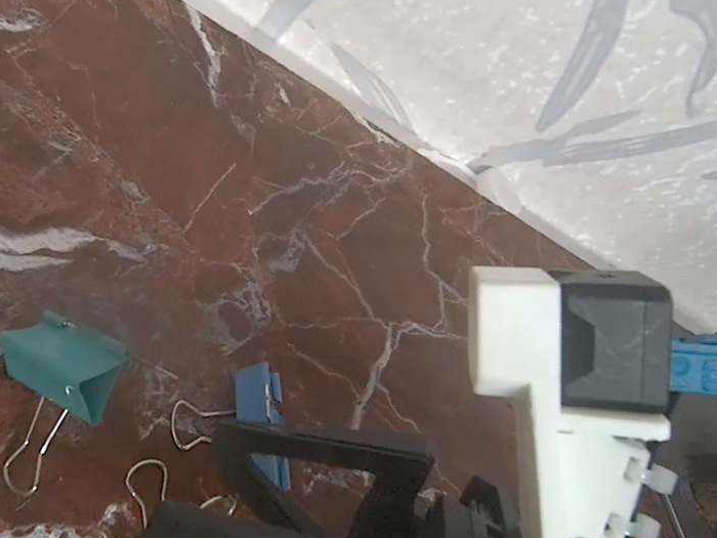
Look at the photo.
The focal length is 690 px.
How far into the scene is the spot at pixel 8,499, counting from the camera? Give it in centimetres.
The scene depth at the spot at pixel 8,499 is 23.7 centimeters.

Depth reading at the spot at pixel 656,118? Give it in centimetres.
The z-distance from the camera to the spot at pixel 656,118 is 54.5 centimeters.

is the spot at pixel 139,204 closer than 20 centimeters to the camera
Answer yes or no.
no

Which is closer to where the photo was taken from, the spot at pixel 65,301 or the spot at pixel 534,204?
The spot at pixel 65,301 and the spot at pixel 534,204 differ in depth, and the closer of them is the spot at pixel 65,301.

